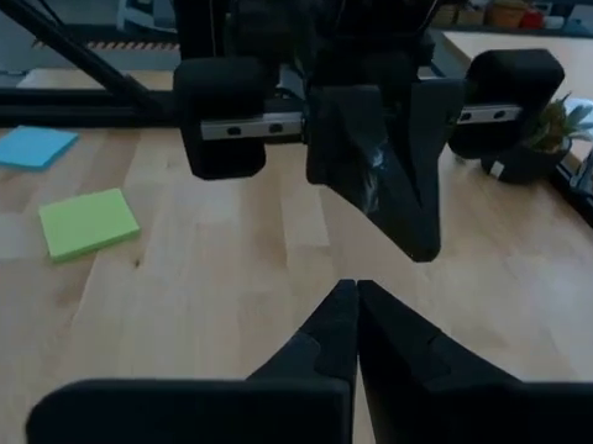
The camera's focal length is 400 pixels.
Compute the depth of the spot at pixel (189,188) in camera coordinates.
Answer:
Approx. 45.0 cm.
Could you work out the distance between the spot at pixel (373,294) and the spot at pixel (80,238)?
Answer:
Approx. 35.6 cm.
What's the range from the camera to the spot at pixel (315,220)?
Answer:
Approx. 42.1 cm.
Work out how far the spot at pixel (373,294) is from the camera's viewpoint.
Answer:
Approx. 9.4 cm.
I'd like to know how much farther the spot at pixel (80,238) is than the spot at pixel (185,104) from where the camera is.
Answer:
Approx. 20.5 cm.
